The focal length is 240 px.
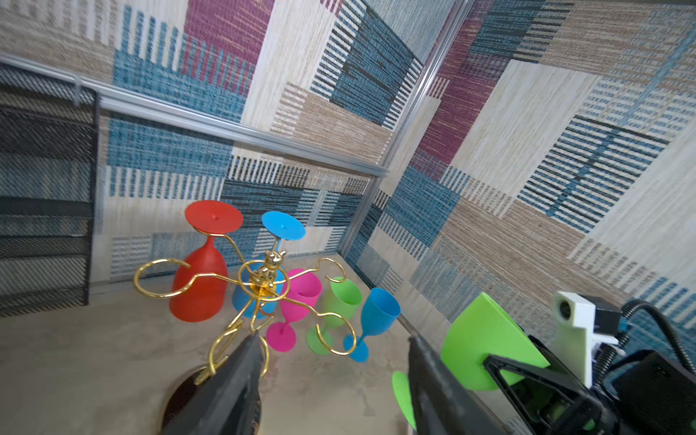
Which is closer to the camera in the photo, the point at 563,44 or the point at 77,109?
the point at 77,109

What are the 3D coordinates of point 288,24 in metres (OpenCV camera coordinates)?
(-0.093, -0.351, 0.492)

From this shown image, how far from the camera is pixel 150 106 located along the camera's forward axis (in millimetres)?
399

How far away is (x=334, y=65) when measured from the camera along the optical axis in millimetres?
605

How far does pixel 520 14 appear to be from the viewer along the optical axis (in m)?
0.66

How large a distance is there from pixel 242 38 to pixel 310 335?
25.18 inches

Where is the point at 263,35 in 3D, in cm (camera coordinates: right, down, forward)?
(-13.9, -32.1, 47.9)

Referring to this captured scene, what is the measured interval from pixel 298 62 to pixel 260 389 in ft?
2.12

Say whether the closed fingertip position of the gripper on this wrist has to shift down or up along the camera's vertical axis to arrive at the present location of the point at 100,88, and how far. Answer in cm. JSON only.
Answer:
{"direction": "up", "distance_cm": 21.7}

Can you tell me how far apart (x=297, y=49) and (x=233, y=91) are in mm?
163

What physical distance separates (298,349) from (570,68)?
2.989 feet

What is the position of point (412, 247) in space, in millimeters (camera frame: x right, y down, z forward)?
(280, 125, 873)

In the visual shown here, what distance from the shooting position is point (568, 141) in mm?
587

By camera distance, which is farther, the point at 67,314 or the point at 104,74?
the point at 67,314

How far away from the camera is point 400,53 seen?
0.71 meters

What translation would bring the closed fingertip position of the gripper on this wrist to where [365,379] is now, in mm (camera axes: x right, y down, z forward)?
(77, 335, 499)

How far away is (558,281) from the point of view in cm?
60.0

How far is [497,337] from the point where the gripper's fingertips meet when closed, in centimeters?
26.0

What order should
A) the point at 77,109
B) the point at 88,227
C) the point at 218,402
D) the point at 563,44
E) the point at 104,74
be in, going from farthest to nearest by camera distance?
the point at 563,44, the point at 88,227, the point at 104,74, the point at 77,109, the point at 218,402

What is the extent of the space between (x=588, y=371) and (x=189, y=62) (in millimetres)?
690

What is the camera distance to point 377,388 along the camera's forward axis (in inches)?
23.22

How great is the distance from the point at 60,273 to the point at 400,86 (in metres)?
0.93

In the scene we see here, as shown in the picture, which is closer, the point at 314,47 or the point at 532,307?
the point at 314,47

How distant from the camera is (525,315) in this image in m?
0.64

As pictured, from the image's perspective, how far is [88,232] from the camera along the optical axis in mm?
446

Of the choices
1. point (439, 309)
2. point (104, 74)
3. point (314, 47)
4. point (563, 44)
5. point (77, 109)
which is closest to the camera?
point (77, 109)

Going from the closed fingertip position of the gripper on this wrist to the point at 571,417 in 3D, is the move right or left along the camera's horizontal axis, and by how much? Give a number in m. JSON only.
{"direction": "right", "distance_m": 0.234}
